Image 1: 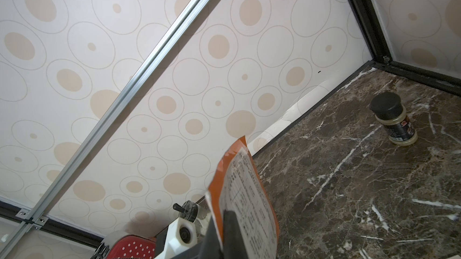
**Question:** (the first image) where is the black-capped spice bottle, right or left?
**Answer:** Right

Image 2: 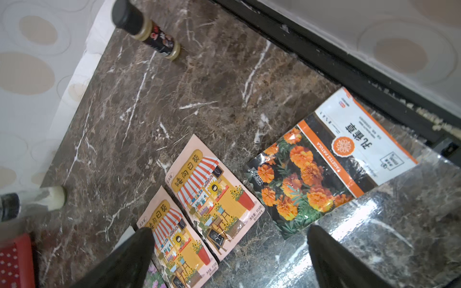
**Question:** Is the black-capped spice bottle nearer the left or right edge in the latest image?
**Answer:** Left

